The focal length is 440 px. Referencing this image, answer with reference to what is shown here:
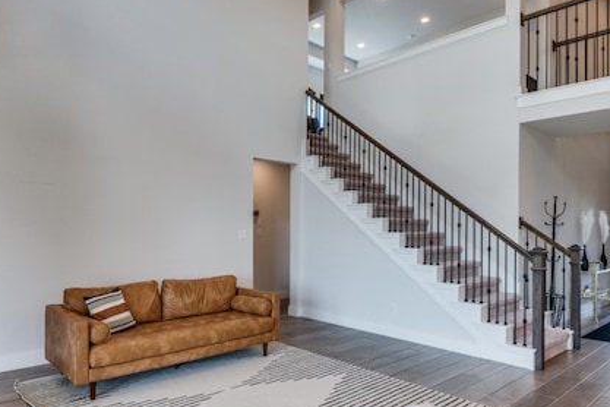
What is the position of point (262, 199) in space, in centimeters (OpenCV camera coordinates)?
(-77, -5, 782)

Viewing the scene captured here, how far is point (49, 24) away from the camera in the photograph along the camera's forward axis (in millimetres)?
4341

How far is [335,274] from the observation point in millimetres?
6045

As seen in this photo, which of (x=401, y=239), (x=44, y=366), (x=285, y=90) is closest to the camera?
(x=44, y=366)

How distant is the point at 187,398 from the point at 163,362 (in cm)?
46

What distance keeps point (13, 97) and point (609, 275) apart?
964cm

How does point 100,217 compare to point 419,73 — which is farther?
point 419,73

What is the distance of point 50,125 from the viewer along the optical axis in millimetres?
4300

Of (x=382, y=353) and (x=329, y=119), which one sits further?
(x=329, y=119)

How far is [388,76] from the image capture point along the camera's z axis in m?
7.02

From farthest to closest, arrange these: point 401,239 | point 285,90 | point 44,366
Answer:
point 285,90, point 401,239, point 44,366

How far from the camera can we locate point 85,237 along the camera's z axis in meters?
4.45

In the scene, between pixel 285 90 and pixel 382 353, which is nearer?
pixel 382 353

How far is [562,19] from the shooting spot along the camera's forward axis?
6.74 m

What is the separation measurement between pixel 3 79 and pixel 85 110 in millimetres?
752

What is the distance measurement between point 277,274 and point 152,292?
148 inches

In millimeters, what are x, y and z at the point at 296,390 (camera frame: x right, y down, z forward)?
(-79, 1555, 3574)

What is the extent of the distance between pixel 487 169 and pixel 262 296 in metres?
3.39

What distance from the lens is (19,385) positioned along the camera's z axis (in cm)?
355

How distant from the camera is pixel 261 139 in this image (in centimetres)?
619

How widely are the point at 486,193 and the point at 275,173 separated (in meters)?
3.59

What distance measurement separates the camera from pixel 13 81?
409 centimetres

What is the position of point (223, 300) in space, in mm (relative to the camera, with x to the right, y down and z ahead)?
(-911, 1078, 4747)
